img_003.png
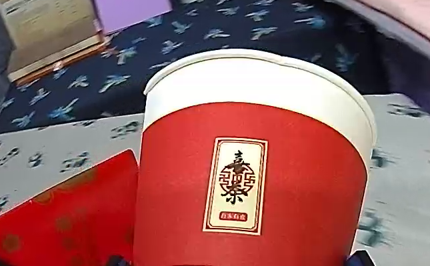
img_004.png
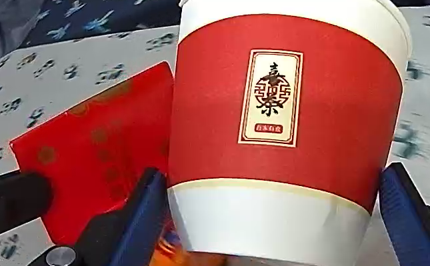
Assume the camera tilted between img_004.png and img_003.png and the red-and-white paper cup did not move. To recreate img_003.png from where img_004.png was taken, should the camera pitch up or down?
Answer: up
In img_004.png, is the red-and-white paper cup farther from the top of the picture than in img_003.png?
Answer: no
